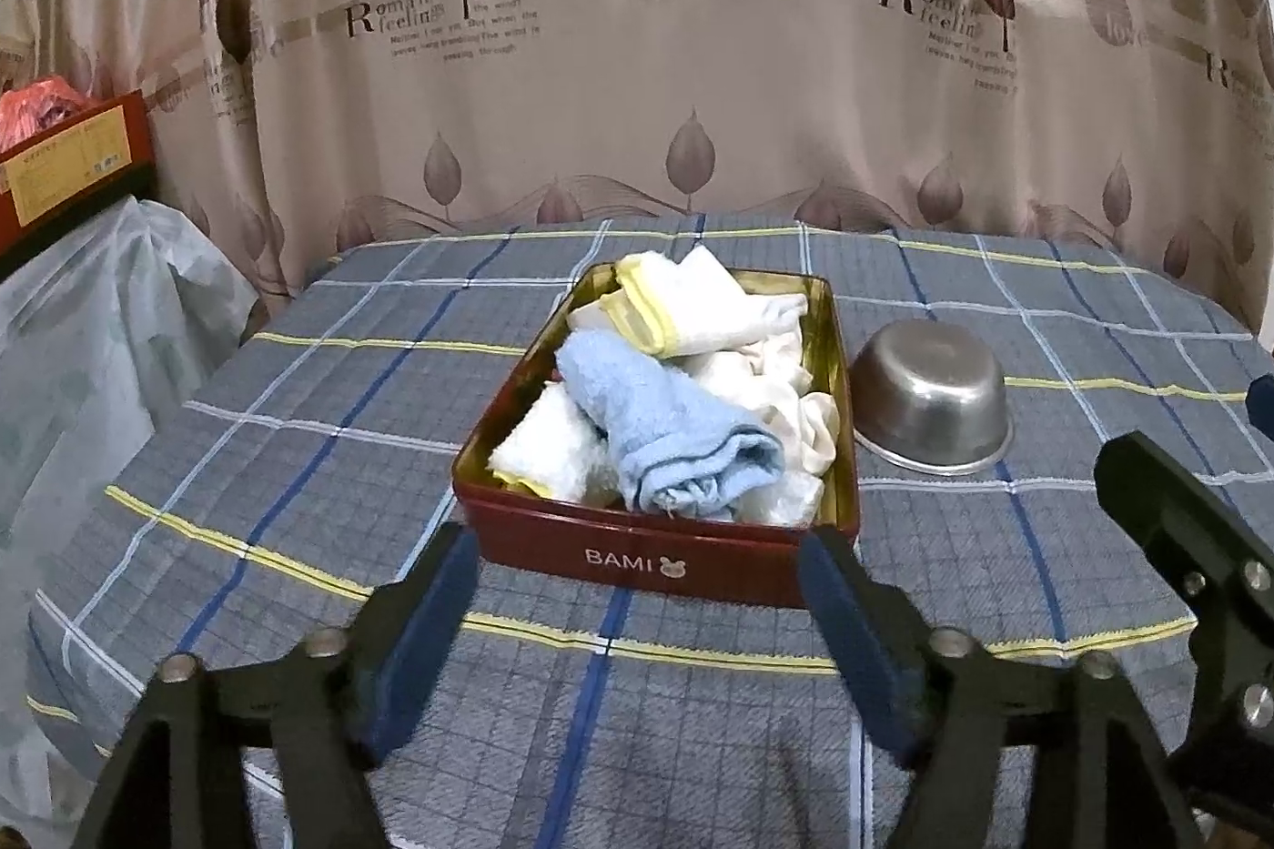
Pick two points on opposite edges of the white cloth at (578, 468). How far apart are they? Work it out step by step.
True span ~ 5.6 cm
Edge pixels: (520, 422), (612, 496)
Span in the image = sqrt((612 - 520)**2 + (496 - 422)**2) = 118 px
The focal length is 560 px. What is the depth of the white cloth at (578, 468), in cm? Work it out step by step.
Depth = focal length * true span / span in the image = 560 * 5.6 / 118 = 26.6 cm
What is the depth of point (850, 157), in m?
0.53
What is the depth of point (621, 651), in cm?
21.1
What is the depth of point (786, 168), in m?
0.55
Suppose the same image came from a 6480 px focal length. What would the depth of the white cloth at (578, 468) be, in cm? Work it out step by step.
Depth = focal length * true span / span in the image = 6480 * 5.6 / 118 = 307.5 cm
